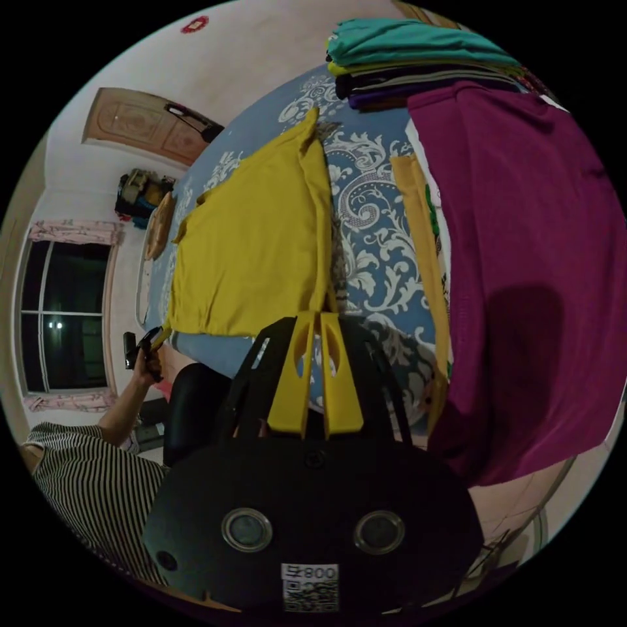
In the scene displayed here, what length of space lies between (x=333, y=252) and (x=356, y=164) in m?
0.172

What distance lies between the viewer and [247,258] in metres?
0.383

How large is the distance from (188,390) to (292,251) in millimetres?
481

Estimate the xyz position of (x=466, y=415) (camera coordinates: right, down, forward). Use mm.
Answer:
(112, 70, 98)

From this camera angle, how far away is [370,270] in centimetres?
24.5

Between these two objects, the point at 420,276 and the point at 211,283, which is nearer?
the point at 420,276

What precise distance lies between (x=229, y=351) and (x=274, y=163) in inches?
18.46

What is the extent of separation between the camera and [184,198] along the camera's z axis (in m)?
0.797

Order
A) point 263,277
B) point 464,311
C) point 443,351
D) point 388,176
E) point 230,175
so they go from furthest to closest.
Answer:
1. point 230,175
2. point 263,277
3. point 388,176
4. point 443,351
5. point 464,311

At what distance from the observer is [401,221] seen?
0.715 feet

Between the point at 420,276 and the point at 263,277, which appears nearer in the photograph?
the point at 420,276

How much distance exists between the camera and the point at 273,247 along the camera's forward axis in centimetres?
33.3

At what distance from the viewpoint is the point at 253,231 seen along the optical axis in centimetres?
37.4

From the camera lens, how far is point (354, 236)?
257 mm

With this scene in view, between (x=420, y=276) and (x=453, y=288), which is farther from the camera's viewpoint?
(x=420, y=276)

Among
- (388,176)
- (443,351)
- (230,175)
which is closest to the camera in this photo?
(443,351)

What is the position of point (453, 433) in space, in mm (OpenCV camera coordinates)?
(107, 87, 101)

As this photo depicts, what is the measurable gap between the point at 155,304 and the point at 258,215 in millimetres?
1223

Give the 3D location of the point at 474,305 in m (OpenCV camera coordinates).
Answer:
(0.119, -0.012, 0.106)

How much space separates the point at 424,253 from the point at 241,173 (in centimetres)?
56.0

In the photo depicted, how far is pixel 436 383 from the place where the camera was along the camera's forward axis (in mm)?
170

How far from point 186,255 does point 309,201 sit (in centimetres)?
60.4

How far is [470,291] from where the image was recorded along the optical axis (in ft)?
0.360
